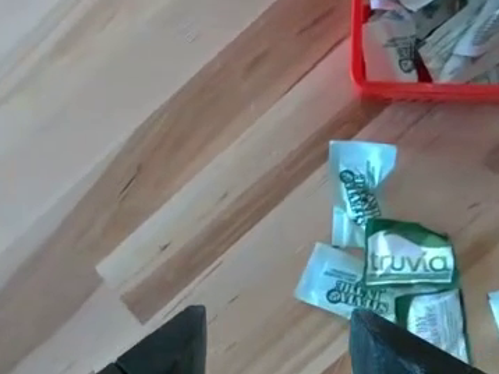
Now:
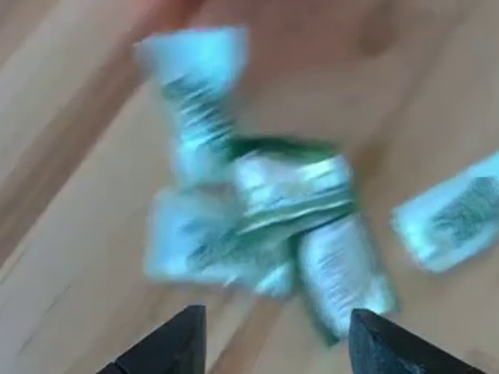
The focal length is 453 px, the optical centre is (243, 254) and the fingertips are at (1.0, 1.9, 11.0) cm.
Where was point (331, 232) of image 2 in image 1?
[433, 300]
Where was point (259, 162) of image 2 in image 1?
[392, 238]
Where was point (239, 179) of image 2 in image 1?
[373, 247]
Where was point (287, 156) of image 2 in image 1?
[414, 238]
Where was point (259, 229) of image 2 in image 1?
[380, 285]
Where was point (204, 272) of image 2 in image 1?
[335, 305]
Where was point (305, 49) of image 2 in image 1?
[443, 161]
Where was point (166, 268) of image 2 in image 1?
[310, 295]
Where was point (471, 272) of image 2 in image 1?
out of view
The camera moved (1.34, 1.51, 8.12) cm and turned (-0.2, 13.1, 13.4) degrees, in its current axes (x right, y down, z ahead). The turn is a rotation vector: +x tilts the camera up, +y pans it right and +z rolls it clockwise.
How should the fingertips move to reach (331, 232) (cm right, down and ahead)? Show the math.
Same point in image 1: (433, 300)
Lens distortion: small
Without the rotation = (433, 300) rotated by (0.2, -13.1, -13.4) degrees = (326, 265)
Parallax in y = 265 − 232 = 33 px
Pixels from centre = 265 − 254 = 11 px
Depth = (focal length × move down − pixels from centre × move ahead) ÷ parallax = (453 × 1.51 − 11 × 8.12) ÷ 33 = (684.03 − 89.32) ÷ 33 = 594.71 ÷ 33 = 18.0 cm
Right of the camera = (x − centre x) × depth ÷ focal length = (331 − 243) × 18.0 ÷ 453 = 3.5 cm
Down from the camera = (y − centre y) × depth ÷ focal length = (232 − 254) × 18.0 ÷ 453 = -0.9 cm
Offset = (right, down, depth) − fingertips = (3.5, -0.9, 18.0) − (1.0, 1.9, 11.0) = (2.5, -2.8, 7.0) cm
Between the fingers? no
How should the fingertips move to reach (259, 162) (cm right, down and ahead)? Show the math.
Same point in image 1: (392, 238)
Lens distortion: small
Without the rotation = (392, 238) rotated by (0.2, -13.1, -13.4) degrees = (277, 216)
Parallax in y = 216 − 162 = 54 px
Pixels from centre = 216 − 254 = -38 px
Depth = (focal length × move down − pixels from centre × move ahead) ÷ parallax = (453 × 1.51 − (-38) × 8.12) ÷ 54 = (684.03 − (-308.56)) ÷ 54 = 992.59 ÷ 54 = 18.4 cm
Right of the camera = (x − centre x) × depth ÷ focal length = (259 − 243) × 18.4 ÷ 453 = 0.6 cm
Down from the camera = (y − centre y) × depth ÷ focal length = (162 − 254) × 18.4 ÷ 453 = -3.7 cm
Offset = (right, down, depth) − fingertips = (0.6, -3.7, 18.4) − (1.0, 1.9, 11.0) = (-0.4, -5.6, 7.4) cm
Between the fingers? no
